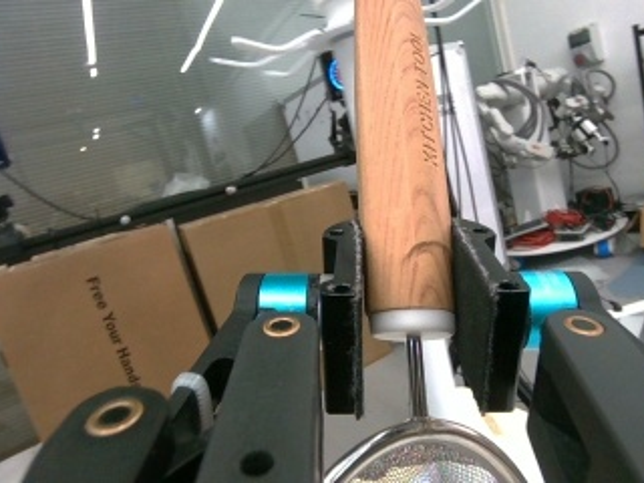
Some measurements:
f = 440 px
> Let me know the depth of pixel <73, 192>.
Looks like 7.3ft.
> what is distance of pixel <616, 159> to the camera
Maybe 8.8ft.
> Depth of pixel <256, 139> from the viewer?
Somewhere near 8.5ft.
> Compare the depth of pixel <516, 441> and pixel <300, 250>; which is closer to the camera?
Pixel <516, 441> is in front.
